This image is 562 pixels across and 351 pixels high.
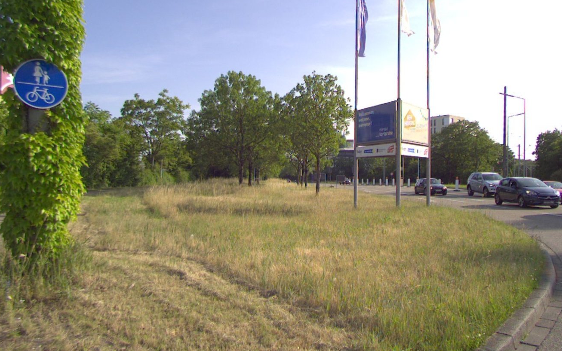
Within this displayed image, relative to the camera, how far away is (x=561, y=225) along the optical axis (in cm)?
1278

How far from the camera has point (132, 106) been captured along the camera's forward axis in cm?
5684

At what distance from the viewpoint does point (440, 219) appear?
13.0m

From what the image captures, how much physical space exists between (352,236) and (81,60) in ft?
20.4

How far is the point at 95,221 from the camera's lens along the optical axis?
11717 millimetres

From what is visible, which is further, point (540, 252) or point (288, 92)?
point (288, 92)

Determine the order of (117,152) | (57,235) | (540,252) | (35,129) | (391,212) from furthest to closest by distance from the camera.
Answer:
(117,152) → (35,129) → (391,212) → (57,235) → (540,252)

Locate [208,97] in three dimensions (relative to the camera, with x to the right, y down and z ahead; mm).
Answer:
(-6588, -6865, 38743)

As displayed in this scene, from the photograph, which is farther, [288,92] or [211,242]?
[288,92]

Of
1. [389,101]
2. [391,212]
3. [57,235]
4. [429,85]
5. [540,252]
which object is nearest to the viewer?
[540,252]

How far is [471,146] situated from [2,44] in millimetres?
84435

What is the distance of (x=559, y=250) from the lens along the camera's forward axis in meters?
8.80

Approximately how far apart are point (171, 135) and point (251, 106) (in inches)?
973

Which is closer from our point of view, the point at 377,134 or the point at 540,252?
the point at 540,252

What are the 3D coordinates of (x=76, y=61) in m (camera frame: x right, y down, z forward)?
(-2.69, -1.44, 5.58)

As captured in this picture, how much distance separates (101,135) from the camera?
4231cm

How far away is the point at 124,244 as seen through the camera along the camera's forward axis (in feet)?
25.2

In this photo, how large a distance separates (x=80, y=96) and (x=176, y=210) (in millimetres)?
8300

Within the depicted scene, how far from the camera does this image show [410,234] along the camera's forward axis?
9492 millimetres

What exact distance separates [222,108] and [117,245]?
29923 millimetres

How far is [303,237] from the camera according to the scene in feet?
28.9

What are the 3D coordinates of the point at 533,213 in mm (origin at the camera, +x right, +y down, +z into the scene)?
(9938, 1431, 16846)

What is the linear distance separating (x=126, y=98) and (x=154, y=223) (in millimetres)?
48914
